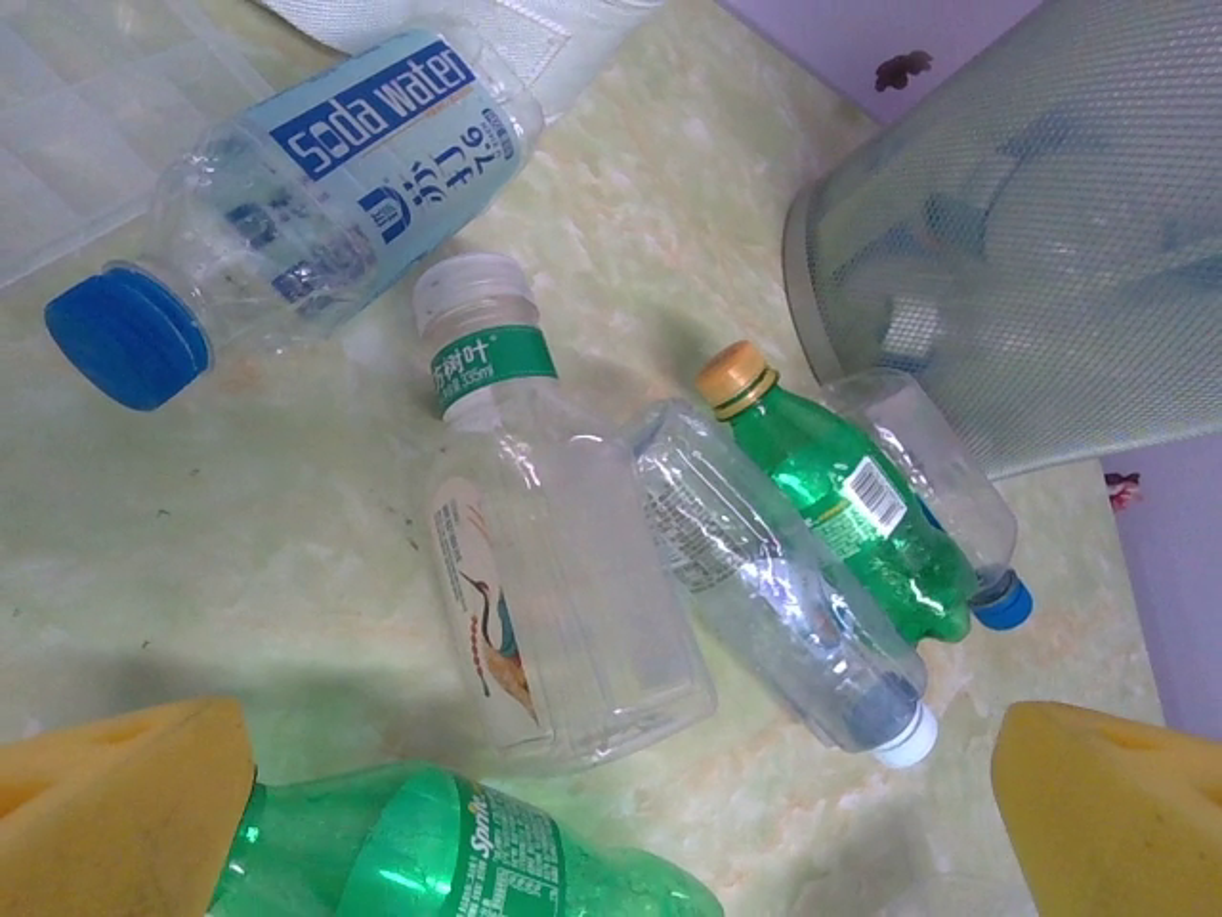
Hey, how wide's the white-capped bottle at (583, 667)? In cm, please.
That'd be about 6.4 cm.
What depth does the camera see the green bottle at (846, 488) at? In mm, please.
Somewhere near 301 mm.
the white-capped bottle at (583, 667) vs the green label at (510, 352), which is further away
The green label is deeper.
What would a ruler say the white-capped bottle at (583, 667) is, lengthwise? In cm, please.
I'd say 15.9 cm.
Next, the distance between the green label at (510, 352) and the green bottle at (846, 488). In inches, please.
They're about 5.9 in apart.
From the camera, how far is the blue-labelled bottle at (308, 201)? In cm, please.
Looks like 19.3 cm.
